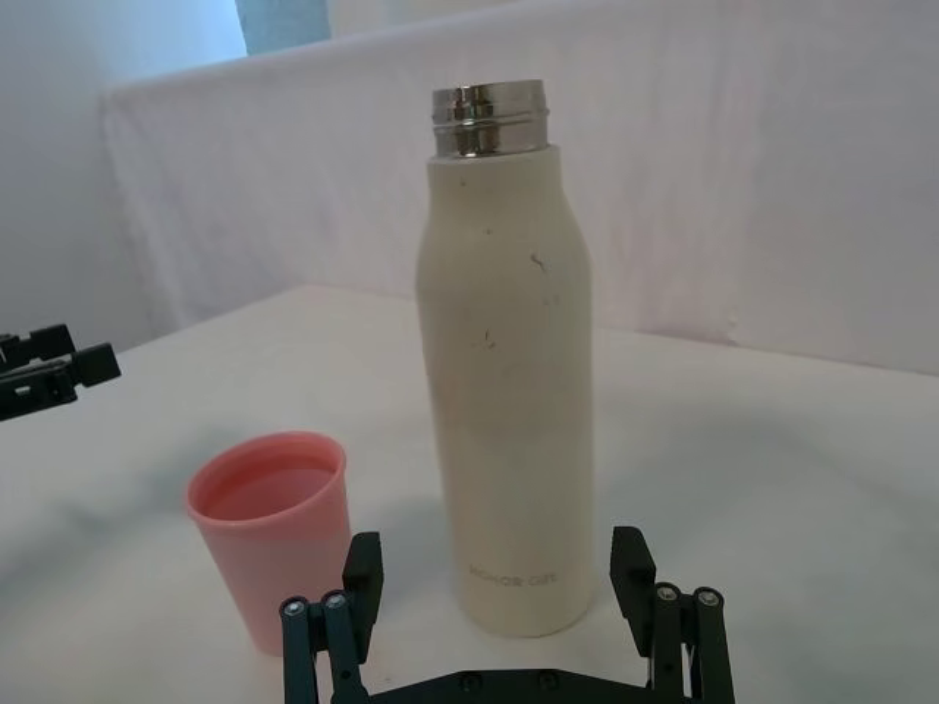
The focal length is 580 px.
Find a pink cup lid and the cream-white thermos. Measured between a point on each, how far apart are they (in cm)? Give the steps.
Pink cup lid: at (275, 530), depth ~ 22.2 cm
Cream-white thermos: at (505, 368), depth ~ 20.2 cm
Difference across the image ~ 10.8 cm
Depth difference = 22.2 - 20.2 = 2.0 cm
Straight-line distance = sqrt(difference across the image**2 + depth difference**2) = sqrt(10.8**2 + 2.0**2) = 11.0 cm
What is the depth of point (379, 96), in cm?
61.4
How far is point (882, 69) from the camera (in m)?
0.378
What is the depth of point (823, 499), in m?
0.322
